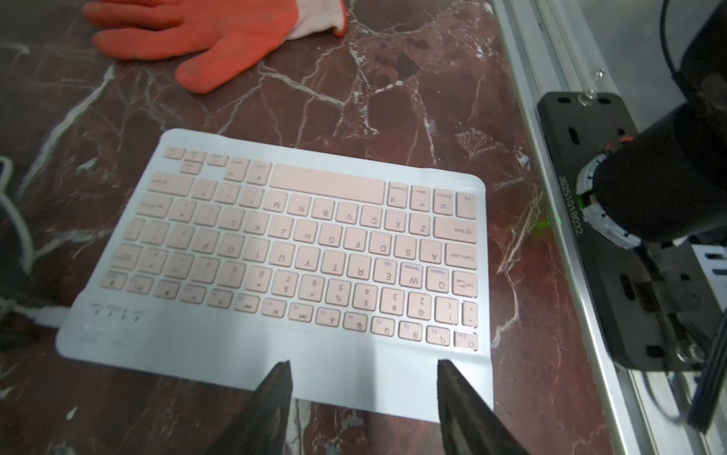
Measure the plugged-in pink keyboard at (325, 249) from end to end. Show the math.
Actual span ≈ 23.2 cm
Edges: (131, 219), (476, 273)
Apparent span = √((476 - 131)² + (273 - 219)²) = 349 px
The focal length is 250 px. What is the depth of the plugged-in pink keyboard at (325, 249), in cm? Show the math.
Distance from the camera = focal length · actual span / apparent span = 250 · 23.2 / 349 = 16.6 cm
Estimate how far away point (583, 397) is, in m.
0.149
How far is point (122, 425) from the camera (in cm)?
13.6
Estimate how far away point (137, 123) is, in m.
0.204
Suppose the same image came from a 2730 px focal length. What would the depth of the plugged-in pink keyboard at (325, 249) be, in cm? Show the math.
Distance from the camera = focal length · actual span / apparent span = 2730 · 23.2 / 349 = 181.5 cm
